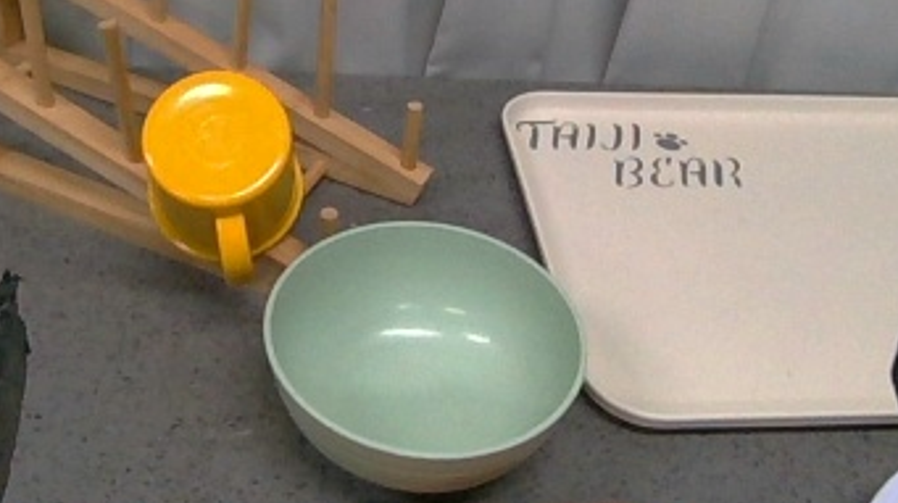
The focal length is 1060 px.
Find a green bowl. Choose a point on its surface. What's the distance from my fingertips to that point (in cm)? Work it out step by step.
Where the fingertips would meet: pixel (463, 328), depth ≈ 10.2 cm
Green bowl: pixel (425, 346), depth ≈ 49.9 cm
Forward = object depth - fingertip depth = 49.9 - 10.2 = 39.7 cm
Right of the fingertips ≈ 2.2 cm
Down from the fingertips ≈ 8.1 cm
Distance = √(forward² + right² + down²) = √(39.7² + 2.2² + 8.1²) = 40.6 cm
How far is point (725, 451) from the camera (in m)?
0.475
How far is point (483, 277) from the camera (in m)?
0.495
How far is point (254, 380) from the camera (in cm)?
49.3
